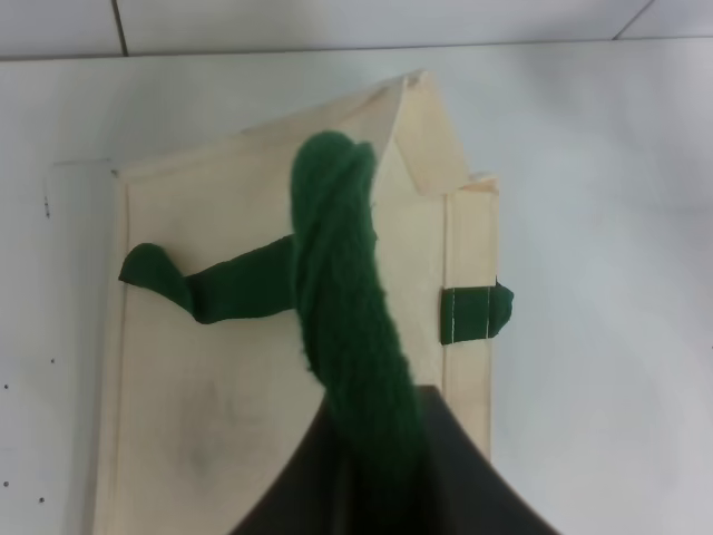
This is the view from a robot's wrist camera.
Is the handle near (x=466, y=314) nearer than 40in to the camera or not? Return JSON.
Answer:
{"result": true}
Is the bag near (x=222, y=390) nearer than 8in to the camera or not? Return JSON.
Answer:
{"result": false}
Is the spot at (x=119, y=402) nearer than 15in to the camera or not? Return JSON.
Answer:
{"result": false}
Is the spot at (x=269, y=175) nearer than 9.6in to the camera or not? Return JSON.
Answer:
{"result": false}
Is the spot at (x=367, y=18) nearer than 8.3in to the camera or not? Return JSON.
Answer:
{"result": false}
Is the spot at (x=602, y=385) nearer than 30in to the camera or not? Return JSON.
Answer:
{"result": true}
